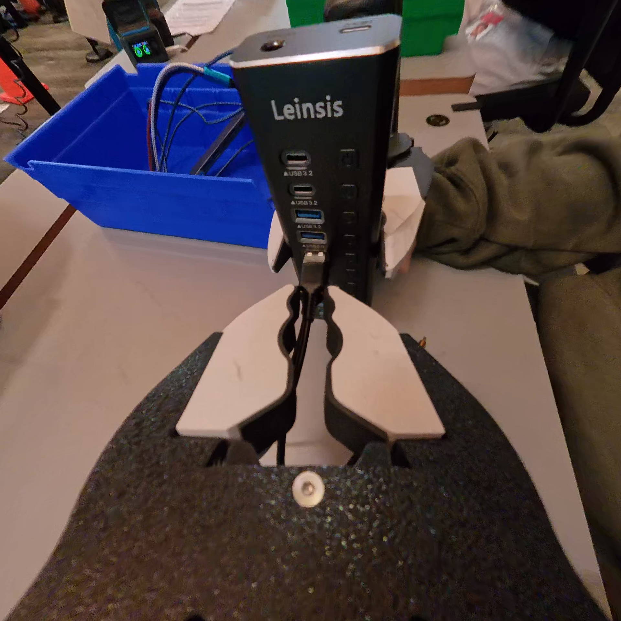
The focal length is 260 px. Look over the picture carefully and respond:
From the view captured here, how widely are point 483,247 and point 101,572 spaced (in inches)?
12.22

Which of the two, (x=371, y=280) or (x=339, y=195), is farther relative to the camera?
(x=371, y=280)

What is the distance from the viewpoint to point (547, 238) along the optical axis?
0.243m

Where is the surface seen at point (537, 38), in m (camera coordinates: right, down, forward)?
(0.592, -0.709, 0.679)

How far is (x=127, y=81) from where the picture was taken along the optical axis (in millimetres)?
369

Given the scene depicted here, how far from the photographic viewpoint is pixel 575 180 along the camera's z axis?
229 millimetres

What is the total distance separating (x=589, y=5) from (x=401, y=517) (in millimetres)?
1013

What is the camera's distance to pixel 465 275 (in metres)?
0.274

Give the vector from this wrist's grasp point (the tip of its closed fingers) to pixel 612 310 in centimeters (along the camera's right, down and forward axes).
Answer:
(25.7, 1.0, 7.8)

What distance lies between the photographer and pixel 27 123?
6.685 feet

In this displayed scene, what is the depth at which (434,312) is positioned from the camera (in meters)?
0.258

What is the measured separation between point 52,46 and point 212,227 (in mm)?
4498

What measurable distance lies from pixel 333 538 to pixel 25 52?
4.863 metres

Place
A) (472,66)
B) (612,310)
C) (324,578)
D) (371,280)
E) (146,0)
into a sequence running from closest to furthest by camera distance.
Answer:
(324,578) → (371,280) → (612,310) → (472,66) → (146,0)

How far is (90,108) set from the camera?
334 mm

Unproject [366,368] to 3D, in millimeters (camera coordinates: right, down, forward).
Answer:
(17, 18, 79)

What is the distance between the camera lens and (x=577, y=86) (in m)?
0.744

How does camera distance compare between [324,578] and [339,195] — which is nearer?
[324,578]

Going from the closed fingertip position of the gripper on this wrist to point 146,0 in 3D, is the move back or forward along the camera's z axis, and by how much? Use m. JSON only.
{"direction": "forward", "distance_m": 0.405}

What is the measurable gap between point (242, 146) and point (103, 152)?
0.612ft

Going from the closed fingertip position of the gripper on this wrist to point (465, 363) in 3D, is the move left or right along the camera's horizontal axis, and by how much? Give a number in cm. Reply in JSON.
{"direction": "right", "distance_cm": 13.9}

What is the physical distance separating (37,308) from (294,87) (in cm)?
39.3

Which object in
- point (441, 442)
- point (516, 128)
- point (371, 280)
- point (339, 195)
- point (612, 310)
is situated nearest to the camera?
point (441, 442)

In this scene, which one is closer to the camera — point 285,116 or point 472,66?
point 285,116

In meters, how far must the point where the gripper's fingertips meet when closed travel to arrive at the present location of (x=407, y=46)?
0.589

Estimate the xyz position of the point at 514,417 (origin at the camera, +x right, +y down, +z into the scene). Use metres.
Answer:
(0.164, 0.086, 0.210)

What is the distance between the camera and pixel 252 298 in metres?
0.286
